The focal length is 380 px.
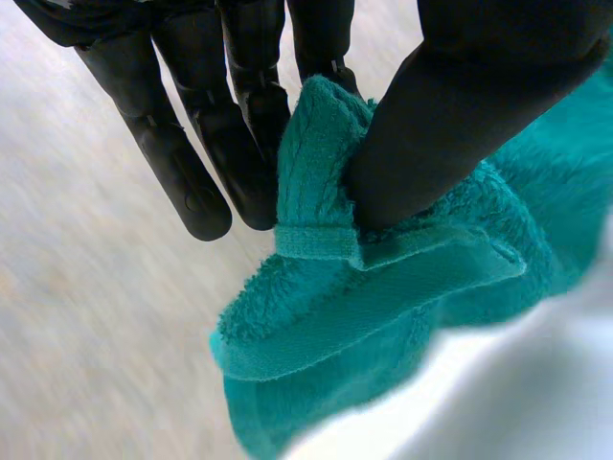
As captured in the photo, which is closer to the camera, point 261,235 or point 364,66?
point 261,235

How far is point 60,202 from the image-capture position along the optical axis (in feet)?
1.778

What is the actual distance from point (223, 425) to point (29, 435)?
0.239 meters

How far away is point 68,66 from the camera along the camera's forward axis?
59.4cm

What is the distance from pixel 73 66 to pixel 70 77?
2.1cm

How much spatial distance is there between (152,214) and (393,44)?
0.605 m

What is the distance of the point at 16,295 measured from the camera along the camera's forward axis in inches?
19.66

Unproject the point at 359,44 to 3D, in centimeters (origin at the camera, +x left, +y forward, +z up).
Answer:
(-10.8, 77.2, 39.0)

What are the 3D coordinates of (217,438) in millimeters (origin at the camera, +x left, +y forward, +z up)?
(126, 526, -289)

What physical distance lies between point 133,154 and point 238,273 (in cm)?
24.9

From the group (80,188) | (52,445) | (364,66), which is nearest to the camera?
(52,445)

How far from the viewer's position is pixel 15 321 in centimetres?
49.2

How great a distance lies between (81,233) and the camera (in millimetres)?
540

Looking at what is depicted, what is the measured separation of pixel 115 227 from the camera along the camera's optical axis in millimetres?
555

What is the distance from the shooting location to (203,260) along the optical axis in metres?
0.580

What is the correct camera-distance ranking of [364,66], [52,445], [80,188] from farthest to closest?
[364,66]
[80,188]
[52,445]

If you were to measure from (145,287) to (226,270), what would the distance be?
0.119 m

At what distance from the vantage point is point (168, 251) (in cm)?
56.8

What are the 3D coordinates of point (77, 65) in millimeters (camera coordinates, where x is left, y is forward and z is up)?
(371, 599, 270)

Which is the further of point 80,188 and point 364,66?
point 364,66

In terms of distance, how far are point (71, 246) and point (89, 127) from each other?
7.45 inches

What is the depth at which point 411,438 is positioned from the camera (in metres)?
0.408
